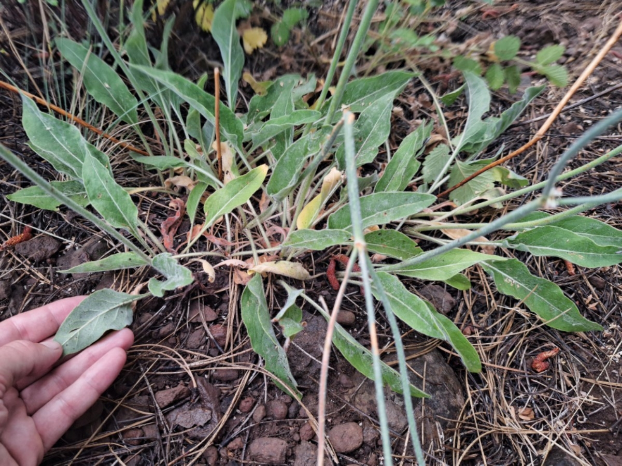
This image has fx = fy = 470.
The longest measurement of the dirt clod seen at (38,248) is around 3.6 cm.
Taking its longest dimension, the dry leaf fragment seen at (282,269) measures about 4.3 cm.
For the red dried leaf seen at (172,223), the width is 1.3 cm.
